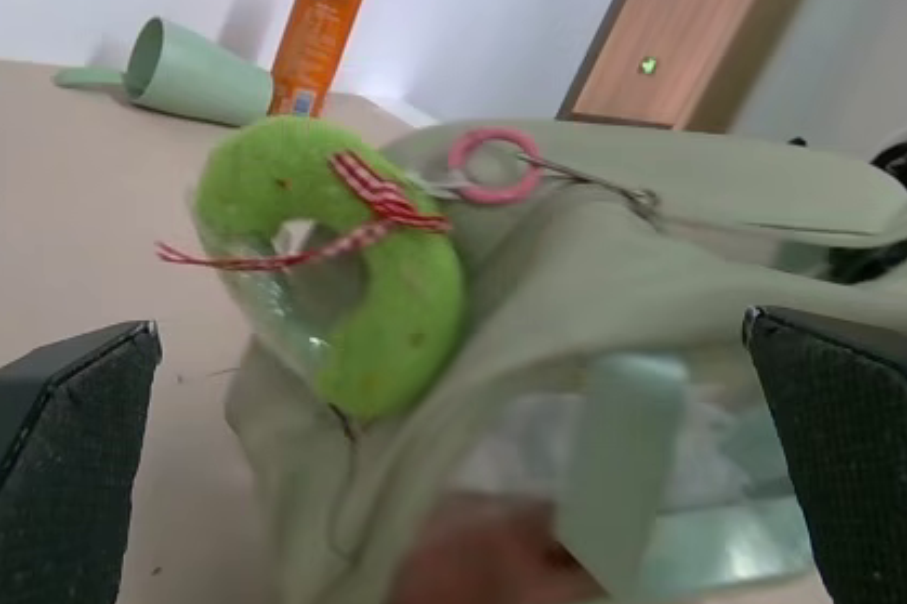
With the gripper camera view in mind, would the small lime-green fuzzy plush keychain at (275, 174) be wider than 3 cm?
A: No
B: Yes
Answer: B: Yes
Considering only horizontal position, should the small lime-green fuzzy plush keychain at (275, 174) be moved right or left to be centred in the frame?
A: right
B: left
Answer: A: right
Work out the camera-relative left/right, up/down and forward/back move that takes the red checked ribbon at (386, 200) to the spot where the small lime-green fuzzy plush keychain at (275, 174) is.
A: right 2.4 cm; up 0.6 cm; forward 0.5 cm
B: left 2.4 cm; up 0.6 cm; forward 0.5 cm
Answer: B: left 2.4 cm; up 0.6 cm; forward 0.5 cm
